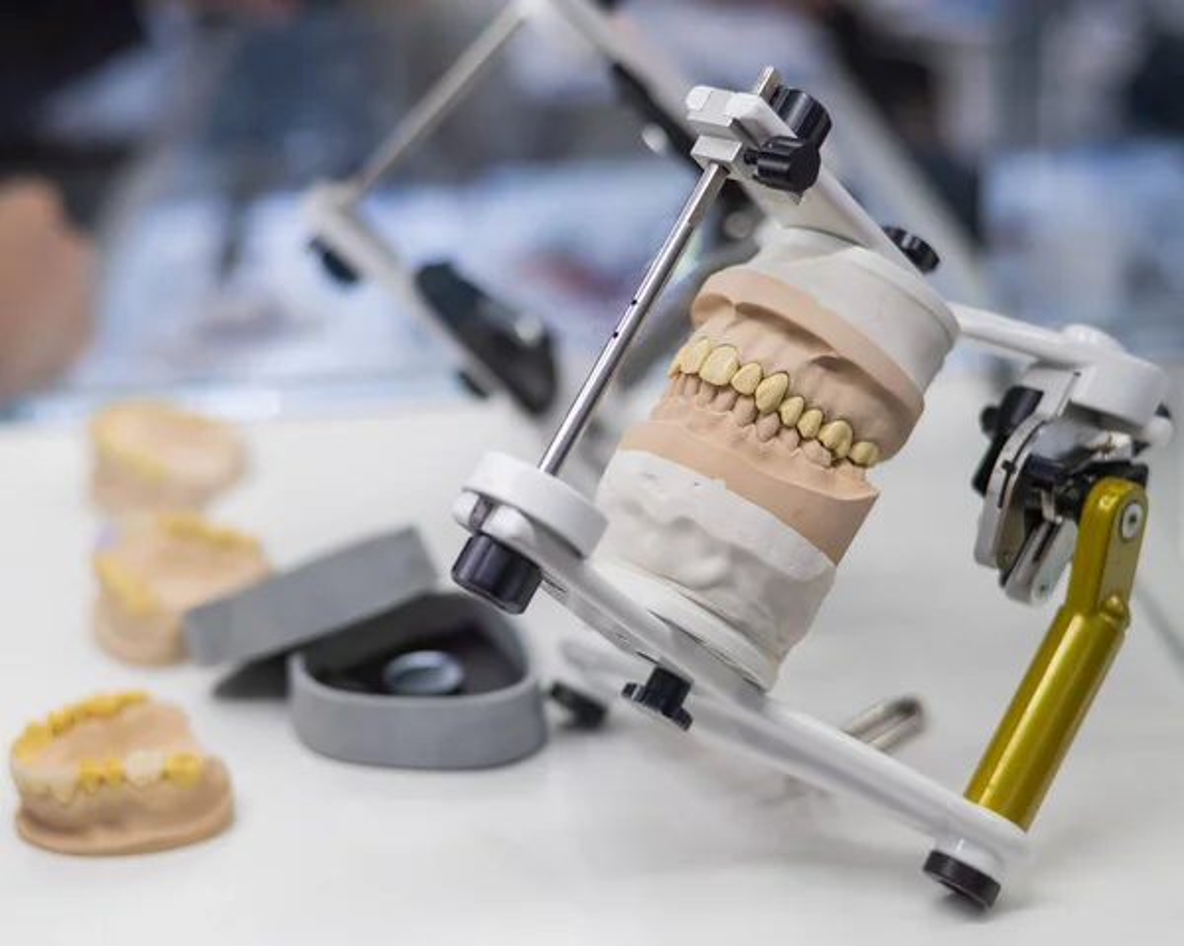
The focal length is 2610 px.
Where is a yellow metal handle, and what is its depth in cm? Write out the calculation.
Pixel: (1066, 658)
Edge pixels: (1003, 816), (1137, 484)
Size in the image = √((1137 − 1003)² + (816 − 484)²) = 358 px
True size ≈ 9.8 cm
Distance = focal length × true size / size in the image = 2610 × 9.8 / 358 = 71.4 cm
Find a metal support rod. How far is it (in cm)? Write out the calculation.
Pixel: (634, 318)
Edge pixels: (547, 473), (721, 164)
Size in the image = √((721 − 547)² + (473 − 164)²) = 355 px
True size ≈ 8.9 cm
Distance = focal length × true size / size in the image = 2610 × 8.9 / 355 = 65.4 cm
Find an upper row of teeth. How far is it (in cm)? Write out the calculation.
Pixel: (772, 397)
Edge pixels: (683, 346), (879, 459)
Size in the image = √((879 − 683)² + (459 − 346)²) = 226 px
True size ≈ 5.9 cm
Distance = focal length × true size / size in the image = 2610 × 5.9 / 226 = 68.1 cm
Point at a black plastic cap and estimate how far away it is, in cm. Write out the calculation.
Pixel: (496, 573)
Edge pixels: (460, 553), (533, 595)
Size in the image = √((533 − 460)² + (595 − 553)²) = 84 px
True size ≈ 2.0 cm
Distance = focal length × true size / size in the image = 2610 × 2.0 / 84 = 62.1 cm
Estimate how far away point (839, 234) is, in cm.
69.5
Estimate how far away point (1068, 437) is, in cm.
73.4
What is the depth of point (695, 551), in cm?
67.6
